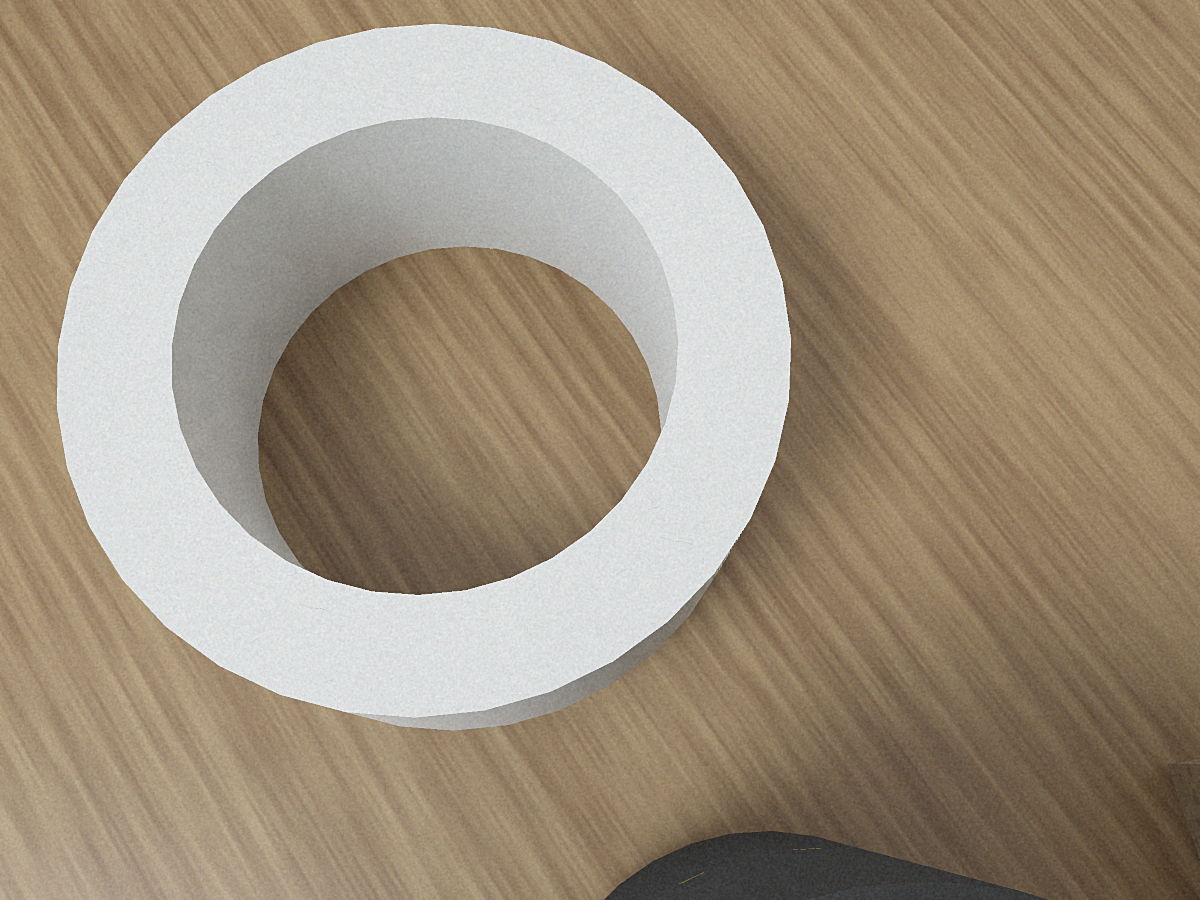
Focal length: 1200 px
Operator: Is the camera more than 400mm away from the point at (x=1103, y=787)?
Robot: No.
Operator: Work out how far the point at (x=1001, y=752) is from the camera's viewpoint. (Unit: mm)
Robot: 212mm.
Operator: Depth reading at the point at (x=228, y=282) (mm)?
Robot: 197mm.
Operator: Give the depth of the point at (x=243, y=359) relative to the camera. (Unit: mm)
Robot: 213mm.
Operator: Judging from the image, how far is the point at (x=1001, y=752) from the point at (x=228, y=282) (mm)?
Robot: 155mm.
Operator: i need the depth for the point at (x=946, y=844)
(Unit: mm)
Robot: 208mm.
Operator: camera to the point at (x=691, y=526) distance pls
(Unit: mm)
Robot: 173mm.
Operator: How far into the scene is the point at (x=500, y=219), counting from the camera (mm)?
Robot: 223mm.
